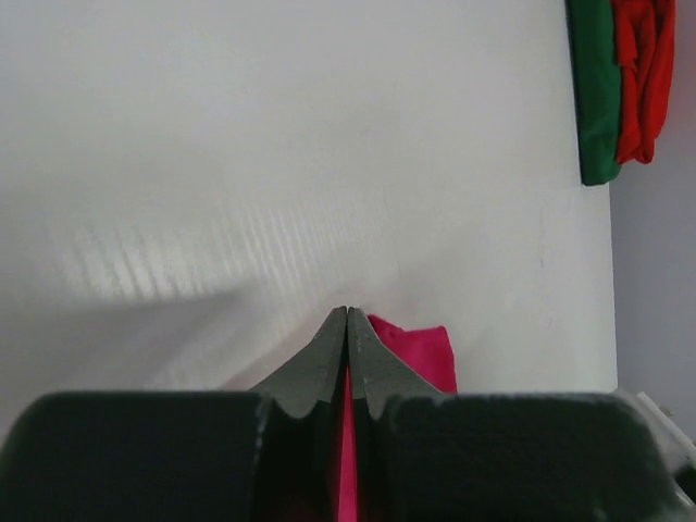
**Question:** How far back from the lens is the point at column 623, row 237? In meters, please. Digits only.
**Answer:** 0.646

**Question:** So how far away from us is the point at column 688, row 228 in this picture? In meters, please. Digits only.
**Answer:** 0.591

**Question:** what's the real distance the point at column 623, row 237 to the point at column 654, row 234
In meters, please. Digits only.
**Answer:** 0.039

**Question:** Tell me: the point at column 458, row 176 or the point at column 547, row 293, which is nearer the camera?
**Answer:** point at column 458, row 176

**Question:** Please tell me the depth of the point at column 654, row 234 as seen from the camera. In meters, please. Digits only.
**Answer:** 0.620

